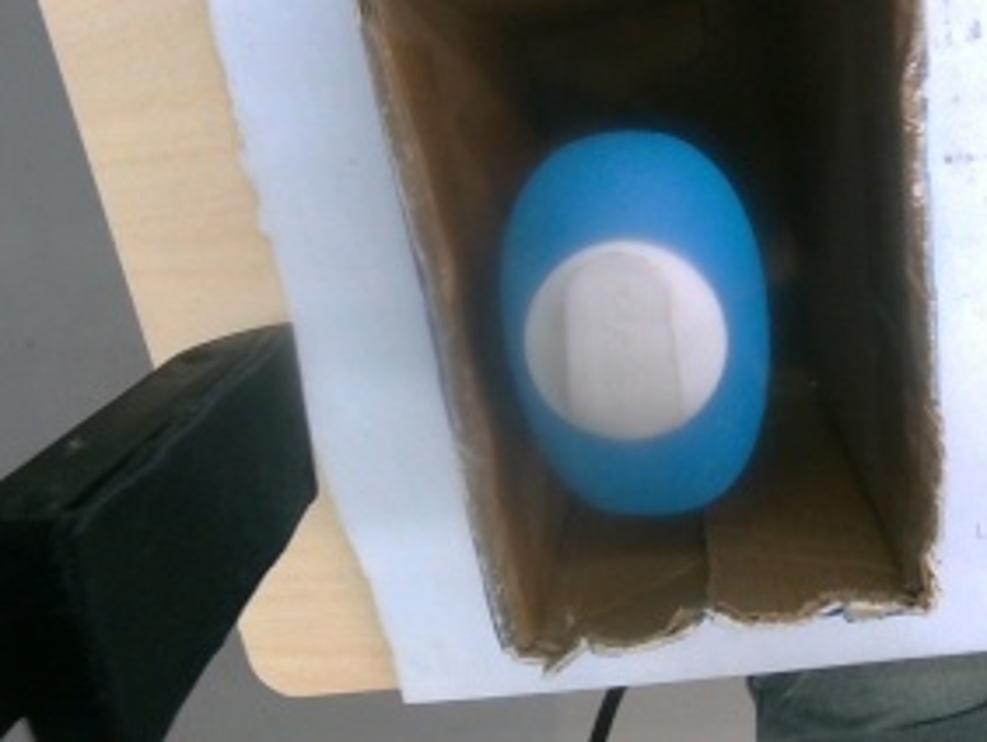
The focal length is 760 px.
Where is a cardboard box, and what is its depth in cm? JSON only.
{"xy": [712, 22], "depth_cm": 28.6}
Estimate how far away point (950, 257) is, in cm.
30.1
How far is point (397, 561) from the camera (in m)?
0.358
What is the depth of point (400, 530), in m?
0.355
